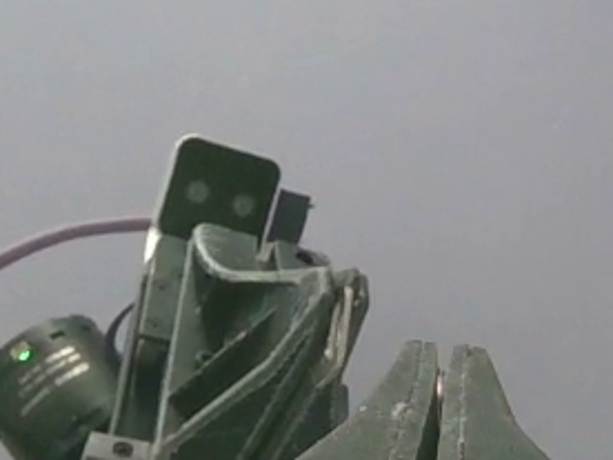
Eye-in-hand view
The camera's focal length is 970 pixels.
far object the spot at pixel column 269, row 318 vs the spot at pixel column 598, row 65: The spot at pixel column 598, row 65
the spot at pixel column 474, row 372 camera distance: 128 mm
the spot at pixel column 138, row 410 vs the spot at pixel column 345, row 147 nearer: The spot at pixel column 138, row 410
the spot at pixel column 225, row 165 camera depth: 389 mm
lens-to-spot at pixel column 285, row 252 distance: 355 mm
